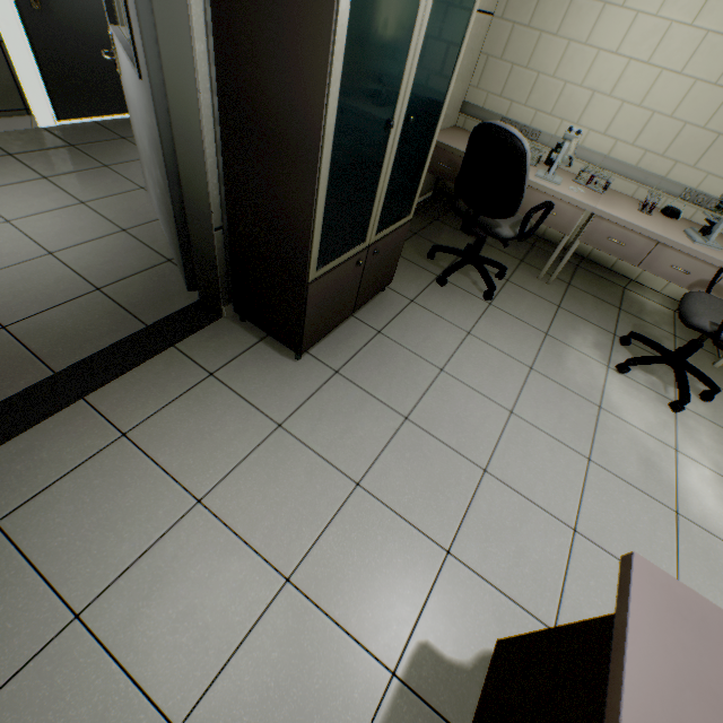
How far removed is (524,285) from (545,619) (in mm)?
2675

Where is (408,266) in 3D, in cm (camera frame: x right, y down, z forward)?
(41, -84, 318)

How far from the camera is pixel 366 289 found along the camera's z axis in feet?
7.97

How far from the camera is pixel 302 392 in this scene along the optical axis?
2047 millimetres

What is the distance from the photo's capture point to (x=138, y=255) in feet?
8.36

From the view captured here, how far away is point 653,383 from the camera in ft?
9.03

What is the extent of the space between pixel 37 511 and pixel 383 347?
73.5 inches

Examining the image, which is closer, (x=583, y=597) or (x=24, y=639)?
(x=24, y=639)

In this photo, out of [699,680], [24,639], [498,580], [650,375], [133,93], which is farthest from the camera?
[650,375]

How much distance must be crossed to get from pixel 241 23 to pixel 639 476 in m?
2.88

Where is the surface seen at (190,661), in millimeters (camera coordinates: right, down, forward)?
(-577, 1011, 1219)

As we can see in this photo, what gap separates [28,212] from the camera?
8.61 ft

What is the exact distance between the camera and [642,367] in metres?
2.86

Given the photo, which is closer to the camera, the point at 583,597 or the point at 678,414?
the point at 583,597

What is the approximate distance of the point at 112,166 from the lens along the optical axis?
3.30 meters

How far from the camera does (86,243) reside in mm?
2527

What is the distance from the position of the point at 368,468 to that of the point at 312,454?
11.5 inches

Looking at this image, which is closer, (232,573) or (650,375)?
(232,573)

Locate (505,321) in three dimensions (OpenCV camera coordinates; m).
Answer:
(1.16, -0.32, 2.91)

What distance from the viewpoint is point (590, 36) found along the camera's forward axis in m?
2.92

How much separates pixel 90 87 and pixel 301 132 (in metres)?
3.98

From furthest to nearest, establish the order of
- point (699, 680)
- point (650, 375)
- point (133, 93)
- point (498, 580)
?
1. point (650, 375)
2. point (133, 93)
3. point (498, 580)
4. point (699, 680)

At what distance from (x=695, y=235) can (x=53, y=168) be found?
527 centimetres
